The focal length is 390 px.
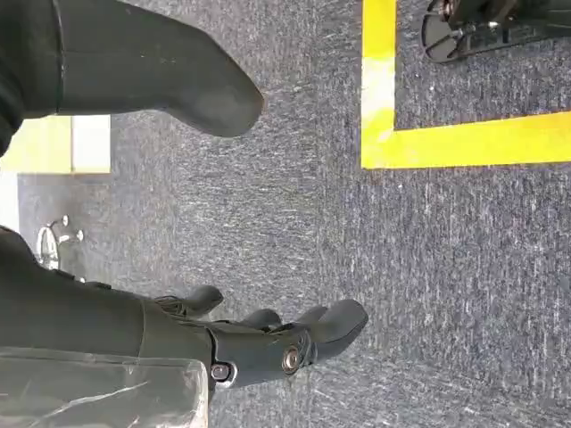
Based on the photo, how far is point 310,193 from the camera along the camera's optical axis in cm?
77.1

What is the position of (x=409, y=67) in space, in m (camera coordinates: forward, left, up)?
(0.622, -0.196, 0.232)

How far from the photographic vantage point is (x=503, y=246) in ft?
1.800

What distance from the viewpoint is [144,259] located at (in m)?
1.235

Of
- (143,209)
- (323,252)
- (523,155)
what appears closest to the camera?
(523,155)

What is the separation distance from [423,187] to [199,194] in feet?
1.966

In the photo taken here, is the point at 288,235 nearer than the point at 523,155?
No

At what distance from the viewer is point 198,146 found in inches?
39.92

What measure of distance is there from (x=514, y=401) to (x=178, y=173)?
0.897 m

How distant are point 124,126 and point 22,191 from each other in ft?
4.439

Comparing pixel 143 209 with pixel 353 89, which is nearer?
pixel 353 89

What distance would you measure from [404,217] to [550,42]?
29.6 cm

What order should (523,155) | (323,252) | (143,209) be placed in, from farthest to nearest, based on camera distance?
(143,209)
(323,252)
(523,155)

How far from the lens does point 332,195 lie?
0.735 meters

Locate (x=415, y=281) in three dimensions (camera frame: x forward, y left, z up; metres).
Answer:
(0.635, -0.209, -0.109)

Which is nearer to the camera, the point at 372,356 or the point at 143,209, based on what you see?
the point at 372,356

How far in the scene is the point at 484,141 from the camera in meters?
0.557

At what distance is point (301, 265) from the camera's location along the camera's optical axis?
796mm

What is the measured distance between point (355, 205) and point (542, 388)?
0.372 metres

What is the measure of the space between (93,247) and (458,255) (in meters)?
1.403

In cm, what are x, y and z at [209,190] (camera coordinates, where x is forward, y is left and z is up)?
(99.1, 19.8, 6.1)

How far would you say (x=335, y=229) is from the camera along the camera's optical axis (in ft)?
2.412

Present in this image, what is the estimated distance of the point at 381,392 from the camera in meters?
0.687
